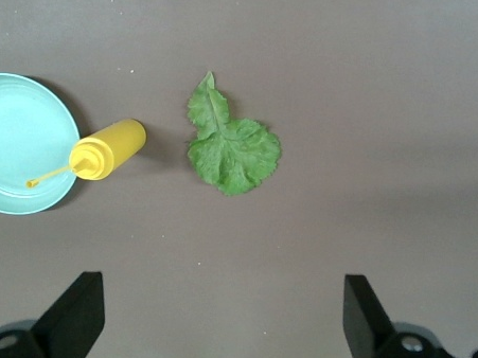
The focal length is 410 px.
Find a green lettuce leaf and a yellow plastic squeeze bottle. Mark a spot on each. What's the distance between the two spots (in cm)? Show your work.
Green lettuce leaf: at (234, 154), depth ≈ 56.5 cm
Yellow plastic squeeze bottle: at (105, 149), depth ≈ 42.7 cm
Offset in the image plane ≈ 12.8 cm
Depth offset = 56.5 - 42.7 = 13.8 cm
Distance = sqrt(offset in the image plane^2 + depth offset^2) = sqrt(12.8^2 + 13.8^2) = 18.8 cm
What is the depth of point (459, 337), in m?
0.618
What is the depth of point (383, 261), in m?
0.598
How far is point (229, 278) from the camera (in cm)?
61.2
